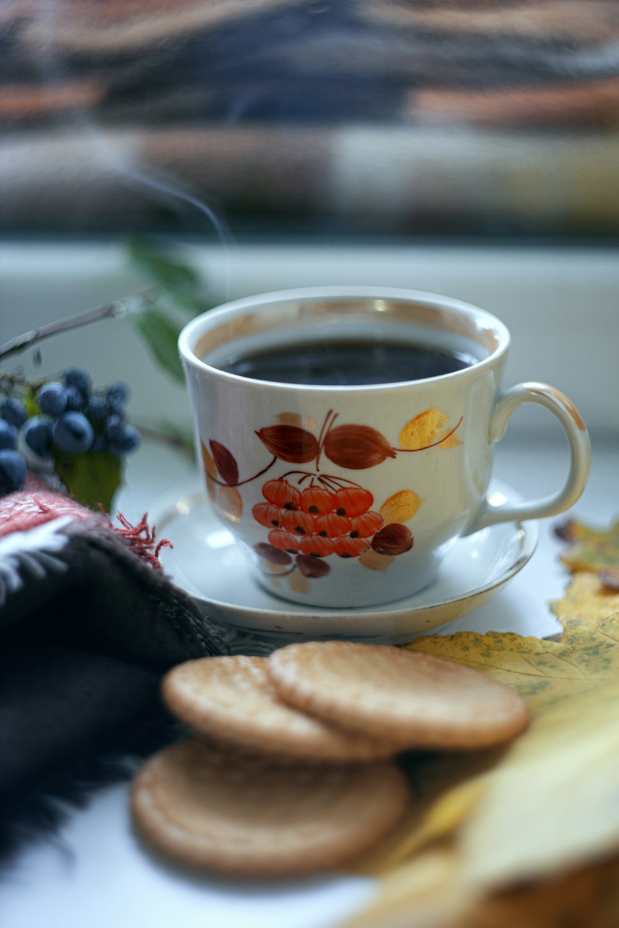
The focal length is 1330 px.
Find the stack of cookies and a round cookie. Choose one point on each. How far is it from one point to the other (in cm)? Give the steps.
Stack of cookies: at (304, 753), depth ~ 29.0 cm
Round cookie: at (263, 811), depth ~ 28.6 cm
Difference across the image ~ 1.5 cm
Depth difference = 29.0 - 28.6 = 0.4 cm
Straight-line distance = sqrt(difference across the image**2 + depth difference**2) = sqrt(1.5**2 + 0.4**2) = 1.6 cm
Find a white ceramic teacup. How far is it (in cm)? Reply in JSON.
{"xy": [360, 443], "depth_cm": 34.7}
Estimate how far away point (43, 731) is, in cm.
30.1
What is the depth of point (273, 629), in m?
0.353
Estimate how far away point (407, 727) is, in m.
0.291
